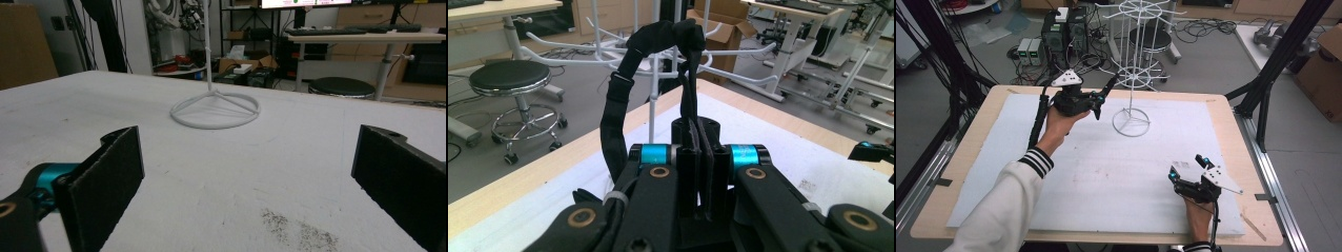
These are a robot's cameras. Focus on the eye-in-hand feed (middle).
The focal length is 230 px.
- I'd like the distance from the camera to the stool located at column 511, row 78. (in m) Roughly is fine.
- I'd say 0.99 m.
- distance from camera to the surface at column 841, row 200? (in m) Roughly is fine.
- It's roughly 0.35 m from the lens.
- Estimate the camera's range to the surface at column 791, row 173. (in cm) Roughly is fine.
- Maybe 38 cm.
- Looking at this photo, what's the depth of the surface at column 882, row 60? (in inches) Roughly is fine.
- The depth is 123 in.
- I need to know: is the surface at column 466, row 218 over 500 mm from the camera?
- No.
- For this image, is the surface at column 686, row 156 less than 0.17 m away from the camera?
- Yes.
